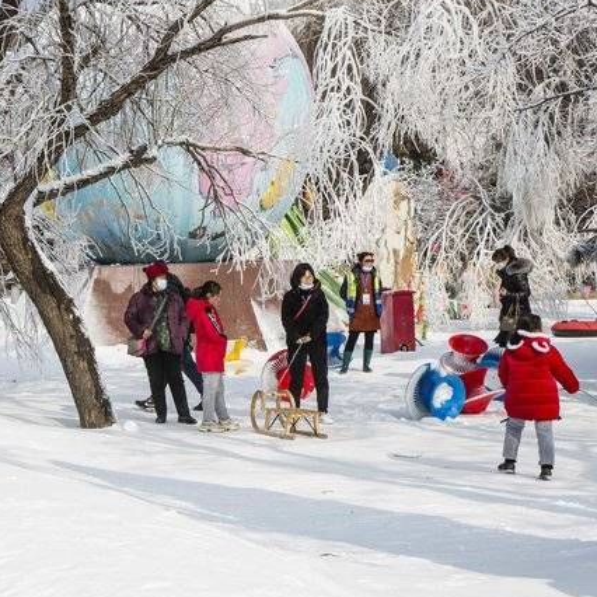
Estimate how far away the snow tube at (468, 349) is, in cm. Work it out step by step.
Opposite edges: (451, 335), (484, 353)
True size ≈ 34.9 cm
Size in the image = sqrt((484 - 451)^2 + (353 - 335)^2) = 38 px
Focal length ≈ 1210 px
Depth = focal length * true size / size in the image = 1210 * 34.9 / 38 = 1111.3 cm
